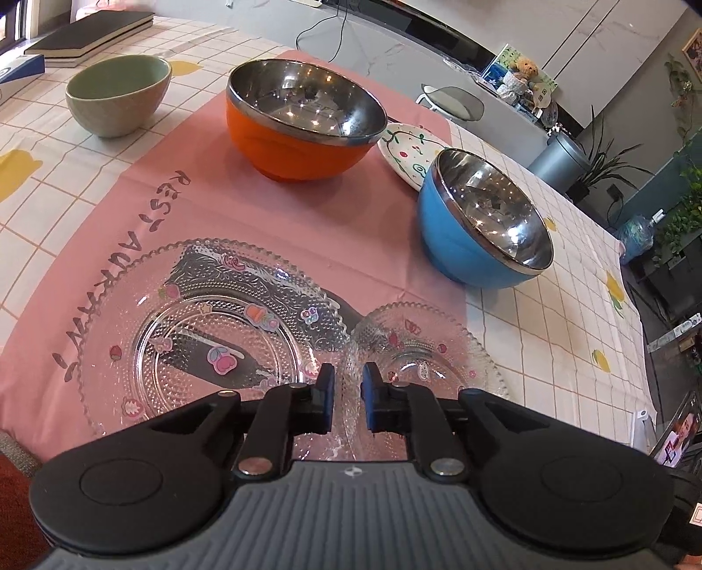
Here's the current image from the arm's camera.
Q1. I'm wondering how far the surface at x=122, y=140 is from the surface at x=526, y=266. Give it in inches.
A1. 13.5 in

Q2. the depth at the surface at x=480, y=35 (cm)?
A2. 125.5 cm

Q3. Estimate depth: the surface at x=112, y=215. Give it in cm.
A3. 17.6 cm

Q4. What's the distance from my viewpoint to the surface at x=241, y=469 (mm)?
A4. 57 mm

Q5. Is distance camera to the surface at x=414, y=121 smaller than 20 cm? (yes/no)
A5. No

